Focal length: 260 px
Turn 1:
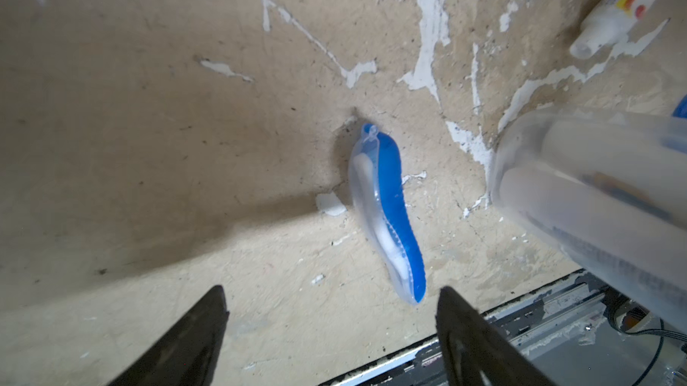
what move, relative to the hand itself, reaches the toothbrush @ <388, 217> right: 26 mm, then up: 12 mm, then forward: 32 mm
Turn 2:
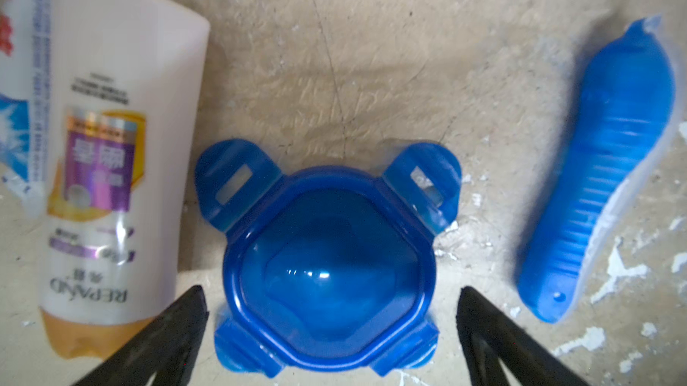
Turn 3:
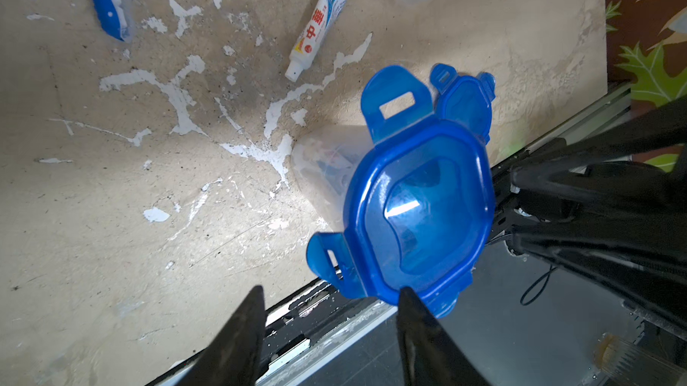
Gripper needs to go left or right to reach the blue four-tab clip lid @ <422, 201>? right
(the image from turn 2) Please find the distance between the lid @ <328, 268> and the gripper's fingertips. 13 mm
